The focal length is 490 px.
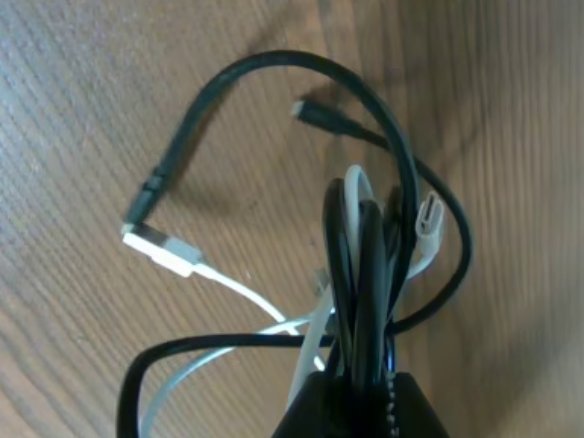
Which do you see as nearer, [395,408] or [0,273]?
[395,408]

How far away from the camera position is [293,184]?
23.3 cm

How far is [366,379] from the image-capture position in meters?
0.089

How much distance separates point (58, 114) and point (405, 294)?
197 millimetres

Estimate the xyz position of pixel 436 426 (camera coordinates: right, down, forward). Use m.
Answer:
(0.021, 0.030, 0.069)

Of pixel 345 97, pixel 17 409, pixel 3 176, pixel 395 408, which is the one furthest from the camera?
pixel 17 409

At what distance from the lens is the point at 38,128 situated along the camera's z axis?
0.194 m

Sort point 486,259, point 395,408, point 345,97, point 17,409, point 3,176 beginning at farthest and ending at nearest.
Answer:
1. point 486,259
2. point 17,409
3. point 345,97
4. point 3,176
5. point 395,408

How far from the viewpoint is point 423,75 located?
0.226 meters

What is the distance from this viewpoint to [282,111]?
21.6 cm

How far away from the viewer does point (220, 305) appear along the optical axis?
253 millimetres

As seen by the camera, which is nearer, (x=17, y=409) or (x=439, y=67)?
(x=439, y=67)

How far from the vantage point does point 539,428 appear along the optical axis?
0.415 metres

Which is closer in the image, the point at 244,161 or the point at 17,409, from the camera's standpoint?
the point at 244,161

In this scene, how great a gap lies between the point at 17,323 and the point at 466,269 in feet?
0.766

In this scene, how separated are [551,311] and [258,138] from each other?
261 mm

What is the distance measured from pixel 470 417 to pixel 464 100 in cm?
26.1

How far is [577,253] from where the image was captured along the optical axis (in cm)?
32.0

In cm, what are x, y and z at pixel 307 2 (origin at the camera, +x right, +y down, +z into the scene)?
(0.7, -8.6, 19.8)

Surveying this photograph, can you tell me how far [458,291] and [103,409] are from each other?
0.209m

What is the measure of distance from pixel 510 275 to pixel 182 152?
22.1 cm

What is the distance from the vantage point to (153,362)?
0.257m

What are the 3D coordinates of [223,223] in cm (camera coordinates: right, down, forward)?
(-3.0, 0.2, 23.2)
